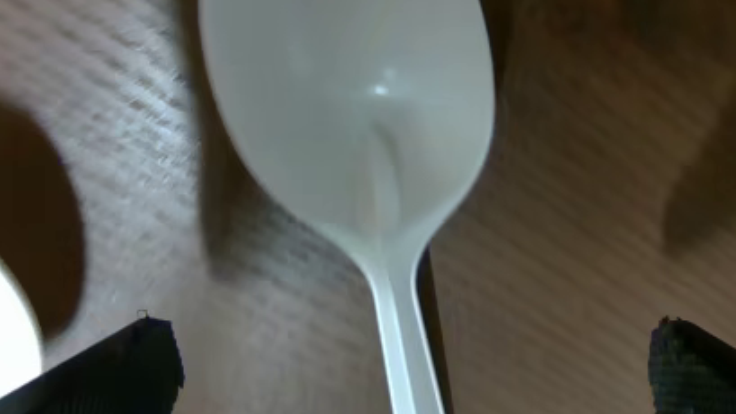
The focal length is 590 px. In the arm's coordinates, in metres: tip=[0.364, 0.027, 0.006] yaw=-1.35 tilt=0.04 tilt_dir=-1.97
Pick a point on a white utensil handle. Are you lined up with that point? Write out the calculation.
White utensil handle: pixel (412, 386)
Going straight down, the gripper lands at: (400, 307)
Offset right in the image ≈ 0.003 m
Offset up in the image ≈ -0.025 m
Image right, in the arm's axes = (cos(yaw), sin(yaw)) = (cos(-1.35), sin(-1.35)) = (0.219, -0.976)
Image up, in the arm's axes = (-sin(yaw), cos(yaw)) = (0.976, 0.219)
Move = offset right · image right + offset up · image up = 0.003 · (0.219, -0.976) + (-0.025) · (0.976, 0.219) = (-0.024, -0.008) m
Target = tip + move = (0.364, 0.027) + (-0.024, -0.008) = (0.340, 0.019) m
Distance to move = √((-0.024)² + (-0.008)²) = 0.025 m
Lined up (within 0.02 m)? 0.025 ≥ 0.02, so no
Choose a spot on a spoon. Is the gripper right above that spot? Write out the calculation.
Spoon: pixel (350, 54)
Going straight down, the gripper lands at: (400, 307)
Offset right in the image ≈ -0.008 m
Offset up in the image ≈ 0.047 m
Image right, in the arm's axes = (cos(yaw), sin(yaw)) = (cos(-1.35), sin(-1.35)) = (0.219, -0.976)
Image up, in the arm's axes = (-sin(yaw), cos(yaw)) = (0.976, 0.219)
Move = offset right · image right + offset up · image up = -0.008 · (0.219, -0.976) + 0.047 · (0.976, 0.219) = (0.044, 0.018) m
Target = tip + move = (0.364, 0.027) + (0.044, 0.018) = (0.408, 0.045) m
Distance to move = √(0.044² + 0.018²) = 0.048 m
Lined up (within 0.02 m)? 0.048 ≥ 0.02, so no
